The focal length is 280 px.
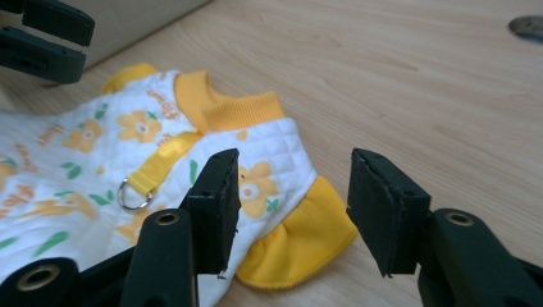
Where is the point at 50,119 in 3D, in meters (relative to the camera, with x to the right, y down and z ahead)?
(-0.179, -0.027, 0.225)

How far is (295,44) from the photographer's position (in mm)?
270

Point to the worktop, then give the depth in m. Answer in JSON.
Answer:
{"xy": [398, 77], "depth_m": 0.223}

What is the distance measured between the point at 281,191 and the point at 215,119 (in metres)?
0.063

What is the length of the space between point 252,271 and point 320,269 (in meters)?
0.035

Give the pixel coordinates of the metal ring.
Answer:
(133, 192)

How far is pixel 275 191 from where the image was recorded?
0.470ft

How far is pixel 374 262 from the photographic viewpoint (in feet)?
0.456

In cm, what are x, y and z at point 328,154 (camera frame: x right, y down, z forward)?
(3.8, 0.1, 18.4)

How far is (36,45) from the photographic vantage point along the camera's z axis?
0.531 ft

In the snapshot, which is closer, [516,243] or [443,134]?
[516,243]

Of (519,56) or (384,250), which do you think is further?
(519,56)

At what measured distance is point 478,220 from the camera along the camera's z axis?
2.56 inches

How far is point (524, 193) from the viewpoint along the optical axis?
152mm

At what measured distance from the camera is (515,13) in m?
0.258

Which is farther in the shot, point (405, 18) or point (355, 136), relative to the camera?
point (405, 18)

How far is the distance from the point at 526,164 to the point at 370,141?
88mm

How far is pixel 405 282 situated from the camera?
0.132 meters

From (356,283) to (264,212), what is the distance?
2.21 inches
